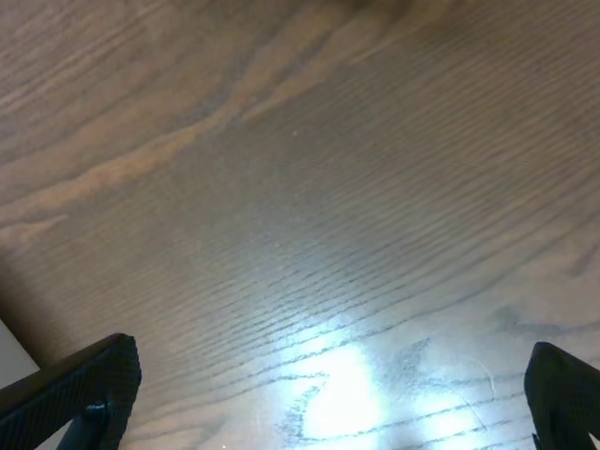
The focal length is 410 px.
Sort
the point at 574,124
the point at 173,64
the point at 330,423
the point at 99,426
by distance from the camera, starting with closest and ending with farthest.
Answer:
the point at 99,426 < the point at 574,124 < the point at 173,64 < the point at 330,423

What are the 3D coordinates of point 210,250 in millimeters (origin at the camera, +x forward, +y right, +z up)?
(280, -60, -17)

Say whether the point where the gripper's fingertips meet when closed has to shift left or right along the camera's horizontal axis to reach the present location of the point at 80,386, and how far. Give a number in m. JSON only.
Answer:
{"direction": "left", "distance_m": 0.046}

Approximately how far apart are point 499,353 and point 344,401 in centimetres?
11.1

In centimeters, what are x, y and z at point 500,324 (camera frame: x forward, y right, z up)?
(25.8, 13.2, -6.5)

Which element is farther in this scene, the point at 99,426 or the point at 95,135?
the point at 95,135

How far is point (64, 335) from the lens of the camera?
1.015 ft

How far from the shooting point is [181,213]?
27.8cm

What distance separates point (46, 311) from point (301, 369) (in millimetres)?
192

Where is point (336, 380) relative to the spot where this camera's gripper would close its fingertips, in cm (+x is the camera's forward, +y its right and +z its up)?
(18.8, 2.0, -7.4)

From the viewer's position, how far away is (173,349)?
298 millimetres

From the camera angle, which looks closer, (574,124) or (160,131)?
(574,124)

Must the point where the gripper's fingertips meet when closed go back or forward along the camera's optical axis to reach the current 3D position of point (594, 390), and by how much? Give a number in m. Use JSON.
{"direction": "back", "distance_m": 0.025}

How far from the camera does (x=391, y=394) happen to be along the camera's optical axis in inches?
10.96

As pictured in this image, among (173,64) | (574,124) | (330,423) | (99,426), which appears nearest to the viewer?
(99,426)

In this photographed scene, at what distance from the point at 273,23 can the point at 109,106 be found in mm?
120

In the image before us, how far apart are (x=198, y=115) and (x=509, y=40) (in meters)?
0.195

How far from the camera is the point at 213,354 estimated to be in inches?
11.56

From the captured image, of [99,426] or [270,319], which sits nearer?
[99,426]

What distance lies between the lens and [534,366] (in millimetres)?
90

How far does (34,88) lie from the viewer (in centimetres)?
27.8

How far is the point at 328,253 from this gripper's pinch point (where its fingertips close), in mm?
174

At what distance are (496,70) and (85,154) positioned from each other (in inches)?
10.58

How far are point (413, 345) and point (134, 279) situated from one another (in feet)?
0.651

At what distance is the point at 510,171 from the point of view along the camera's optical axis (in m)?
0.240

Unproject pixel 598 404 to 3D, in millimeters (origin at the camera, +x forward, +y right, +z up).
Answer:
(69, 54, -32)

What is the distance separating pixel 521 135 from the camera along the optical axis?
0.235m
